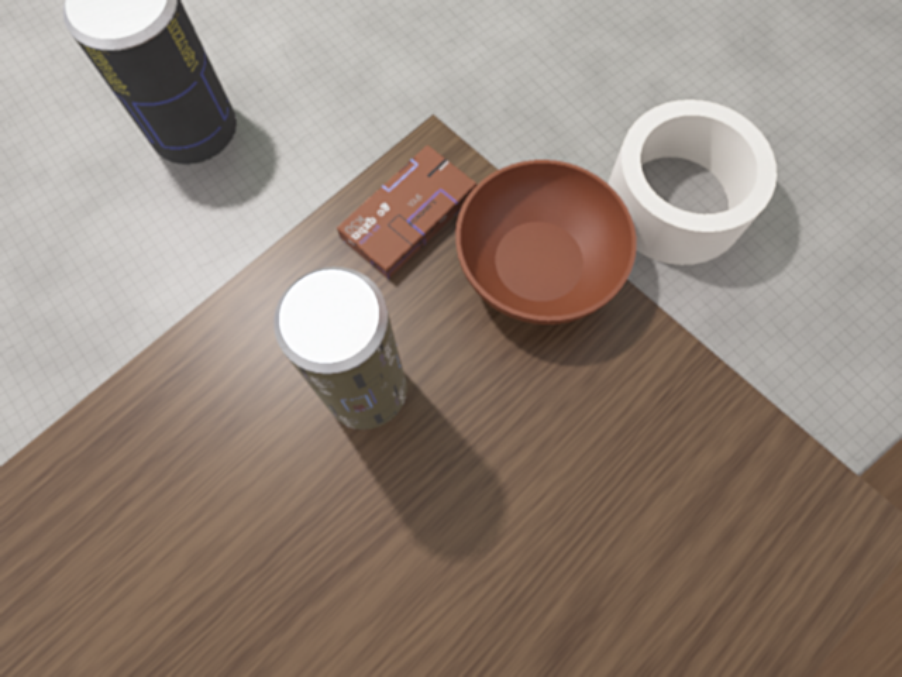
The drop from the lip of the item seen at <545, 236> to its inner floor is 1.4in.
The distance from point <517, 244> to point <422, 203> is 2.8in.
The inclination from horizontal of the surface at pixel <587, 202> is 54°.
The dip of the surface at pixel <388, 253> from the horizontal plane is 1°.
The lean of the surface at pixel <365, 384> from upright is 0°.
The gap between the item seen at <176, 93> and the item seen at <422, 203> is 4.5in.
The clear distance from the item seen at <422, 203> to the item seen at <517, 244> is 0.6in.
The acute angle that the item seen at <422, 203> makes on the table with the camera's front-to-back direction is 44°.
